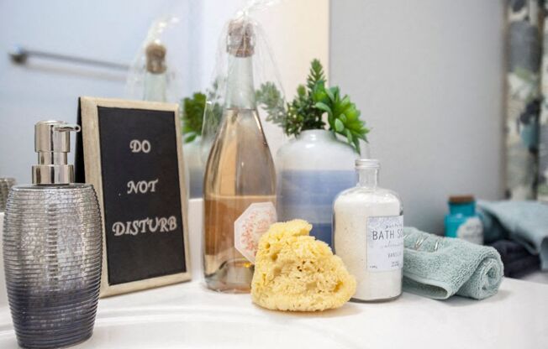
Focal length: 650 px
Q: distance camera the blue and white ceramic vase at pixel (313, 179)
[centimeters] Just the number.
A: 77.3
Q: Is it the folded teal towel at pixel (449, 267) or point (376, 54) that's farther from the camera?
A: point (376, 54)
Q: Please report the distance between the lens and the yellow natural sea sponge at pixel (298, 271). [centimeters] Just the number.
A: 67.1
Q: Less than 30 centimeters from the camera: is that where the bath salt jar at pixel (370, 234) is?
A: Nope.
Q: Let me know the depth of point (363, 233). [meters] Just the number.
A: 0.698
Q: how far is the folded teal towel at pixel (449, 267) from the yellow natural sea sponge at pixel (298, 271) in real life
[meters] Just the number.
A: 0.173
